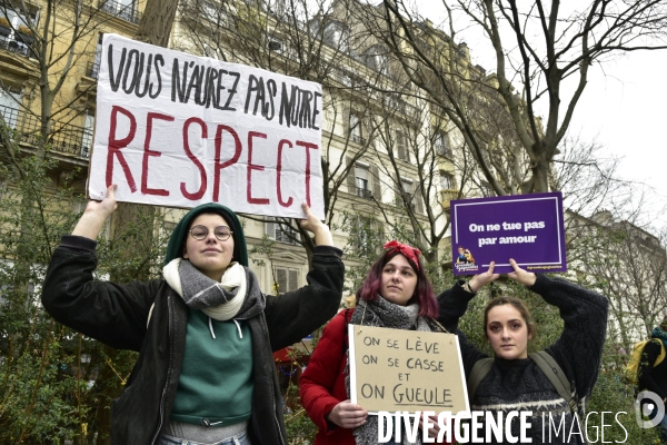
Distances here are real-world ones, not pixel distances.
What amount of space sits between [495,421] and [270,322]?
1125 millimetres

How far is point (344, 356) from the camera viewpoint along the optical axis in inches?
90.1

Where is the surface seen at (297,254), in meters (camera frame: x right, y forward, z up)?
(-1.47, 19.88, -1.29)

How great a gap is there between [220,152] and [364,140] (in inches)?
435

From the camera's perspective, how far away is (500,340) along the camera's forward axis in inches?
92.8

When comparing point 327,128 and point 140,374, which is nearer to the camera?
point 140,374

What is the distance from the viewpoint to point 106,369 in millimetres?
3951

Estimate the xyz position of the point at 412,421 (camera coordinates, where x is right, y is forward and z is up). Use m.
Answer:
(0.34, 2.11, -0.86)

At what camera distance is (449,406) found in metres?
2.17

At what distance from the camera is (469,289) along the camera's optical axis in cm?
268

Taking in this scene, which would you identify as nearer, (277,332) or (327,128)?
(277,332)

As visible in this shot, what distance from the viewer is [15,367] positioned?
3.34 m

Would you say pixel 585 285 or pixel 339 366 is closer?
pixel 339 366

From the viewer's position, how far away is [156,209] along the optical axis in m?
5.24

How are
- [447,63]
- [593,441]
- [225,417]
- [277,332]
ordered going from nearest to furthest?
[225,417], [277,332], [593,441], [447,63]

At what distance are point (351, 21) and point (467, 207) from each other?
7.31 meters

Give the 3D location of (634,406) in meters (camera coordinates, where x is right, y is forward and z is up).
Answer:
(3.18, 5.17, -1.94)

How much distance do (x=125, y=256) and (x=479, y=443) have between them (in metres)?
3.27

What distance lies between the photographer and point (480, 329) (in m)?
4.61

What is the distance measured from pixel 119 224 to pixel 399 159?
56.9 feet

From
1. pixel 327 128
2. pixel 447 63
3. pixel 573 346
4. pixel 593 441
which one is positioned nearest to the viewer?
pixel 573 346

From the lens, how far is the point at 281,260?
19.3 metres

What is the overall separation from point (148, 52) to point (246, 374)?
5.72 ft
